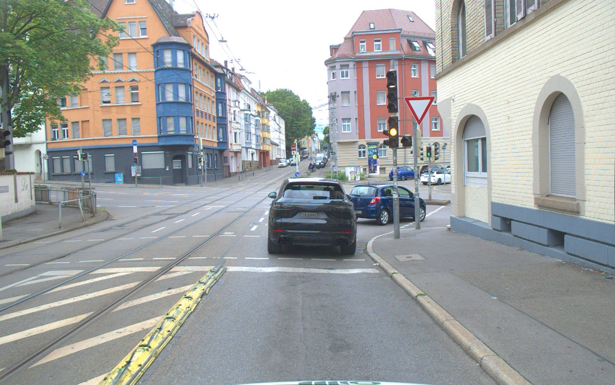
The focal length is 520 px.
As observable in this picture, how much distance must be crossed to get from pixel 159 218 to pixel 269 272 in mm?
13670

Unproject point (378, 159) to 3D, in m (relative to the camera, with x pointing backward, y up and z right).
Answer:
(-64.11, 3.53, 8.17)

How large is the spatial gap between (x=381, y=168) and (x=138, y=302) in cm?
6286

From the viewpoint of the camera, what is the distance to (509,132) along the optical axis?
11.0 metres

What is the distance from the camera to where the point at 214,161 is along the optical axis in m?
69.6

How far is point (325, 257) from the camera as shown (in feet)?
36.8

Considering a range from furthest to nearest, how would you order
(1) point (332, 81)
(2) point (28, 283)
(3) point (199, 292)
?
(1) point (332, 81)
(2) point (28, 283)
(3) point (199, 292)

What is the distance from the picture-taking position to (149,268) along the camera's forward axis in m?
9.61

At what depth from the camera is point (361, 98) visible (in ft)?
222

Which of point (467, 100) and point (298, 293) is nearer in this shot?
point (298, 293)

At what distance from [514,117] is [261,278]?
609 centimetres

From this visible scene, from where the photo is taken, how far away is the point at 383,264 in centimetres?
1000

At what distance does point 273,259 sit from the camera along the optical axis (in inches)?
420

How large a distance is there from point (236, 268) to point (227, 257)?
1409mm

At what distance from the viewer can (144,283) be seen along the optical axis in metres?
8.28

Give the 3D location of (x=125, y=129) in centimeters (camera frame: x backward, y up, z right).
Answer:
(-5616, 616, -2033)

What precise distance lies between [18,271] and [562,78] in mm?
10520

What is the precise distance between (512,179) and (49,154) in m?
56.9

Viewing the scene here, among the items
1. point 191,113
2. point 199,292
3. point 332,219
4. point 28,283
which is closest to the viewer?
point 199,292

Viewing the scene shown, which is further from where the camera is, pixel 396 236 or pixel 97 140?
pixel 97 140

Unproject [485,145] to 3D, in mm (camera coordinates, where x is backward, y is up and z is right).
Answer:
(-13273, 1062, 4446)

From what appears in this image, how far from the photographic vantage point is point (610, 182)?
7533 millimetres

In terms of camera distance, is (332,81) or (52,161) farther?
(332,81)
